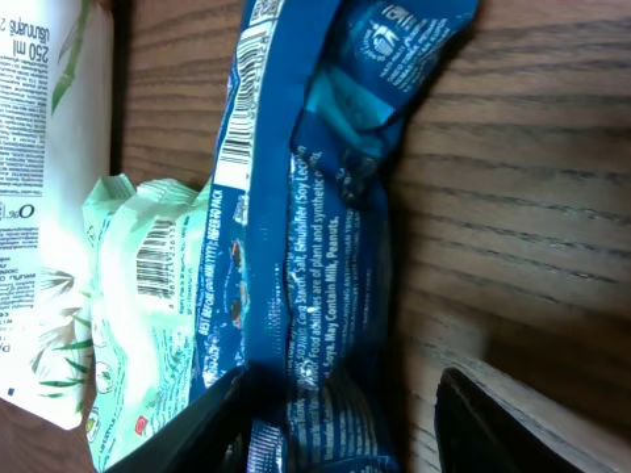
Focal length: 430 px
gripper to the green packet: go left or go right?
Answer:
Left.
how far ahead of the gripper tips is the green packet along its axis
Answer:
About 4.9 cm.
